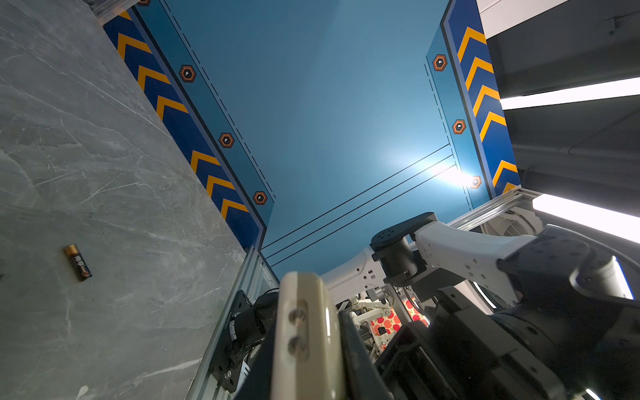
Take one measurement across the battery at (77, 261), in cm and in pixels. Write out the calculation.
True size ≈ 4.3 cm
Endpoints: (69, 245), (86, 278)
Size in the image = √((86 − 69)² + (278 − 245)²) = 37 px
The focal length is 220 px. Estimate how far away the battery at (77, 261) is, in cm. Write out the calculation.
Depth = focal length × true size / size in the image = 220 × 4.3 / 37 = 25.6 cm
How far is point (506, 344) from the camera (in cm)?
12.0
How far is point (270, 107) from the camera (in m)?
0.68
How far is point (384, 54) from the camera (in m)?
0.66
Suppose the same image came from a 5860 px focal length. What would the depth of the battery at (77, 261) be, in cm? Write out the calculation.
Depth = focal length × true size / size in the image = 5860 × 4.3 / 37 = 681.0 cm
